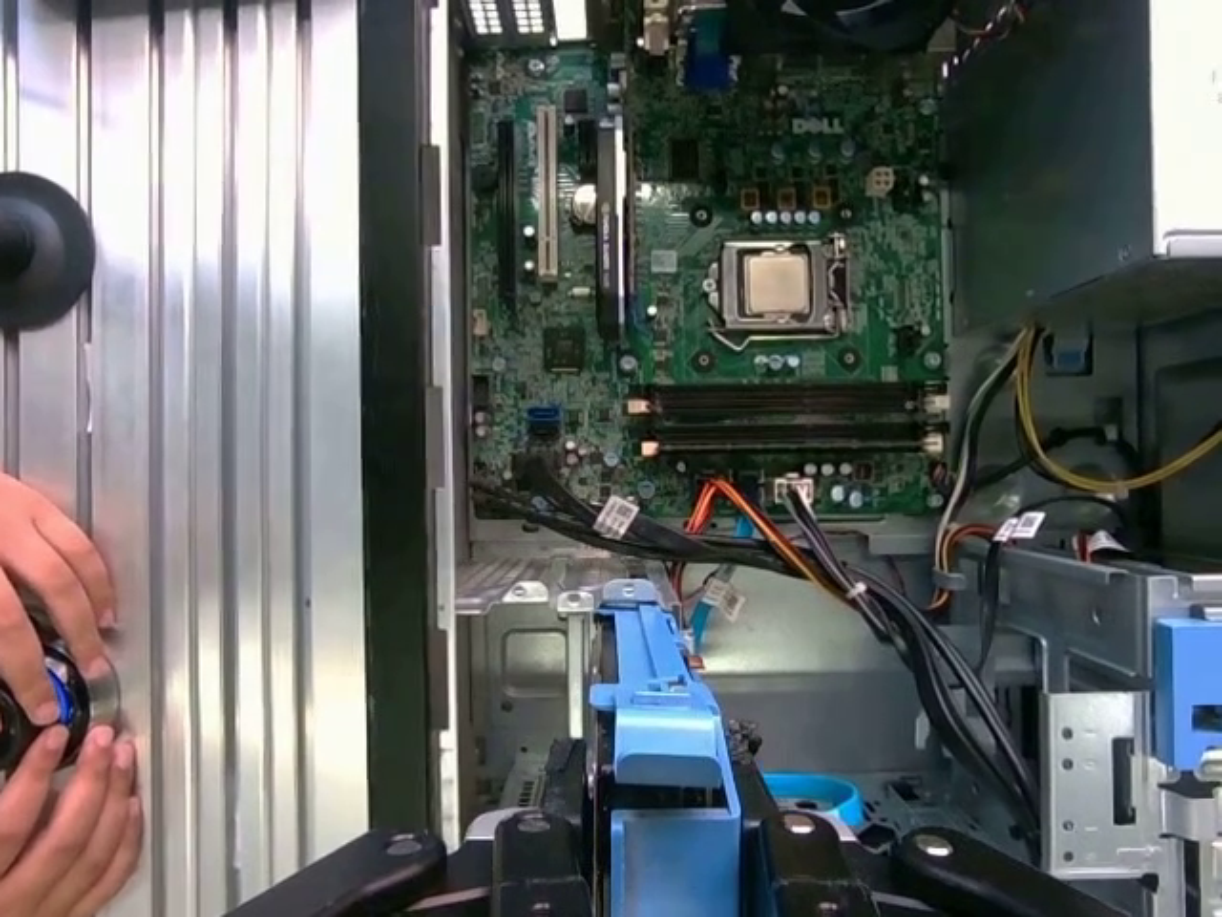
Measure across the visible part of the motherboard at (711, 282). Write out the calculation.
Actual span ≈ 24.3 cm
Edge pixels: (471, 280), (942, 285)
Span in pixels = √((942 − 471)² + (285 − 280)²) = 471 px
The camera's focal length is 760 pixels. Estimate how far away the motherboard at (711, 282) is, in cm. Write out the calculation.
Distance = focal length × actual span / span in pixels = 760 × 24.3 / 471 = 39.2 cm
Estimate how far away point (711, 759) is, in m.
0.121
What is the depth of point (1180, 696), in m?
0.234
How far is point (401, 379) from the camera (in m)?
0.231
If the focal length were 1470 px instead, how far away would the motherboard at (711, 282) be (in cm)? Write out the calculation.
Distance = focal length × actual span / span in pixels = 1470 × 24.3 / 471 = 75.8 cm
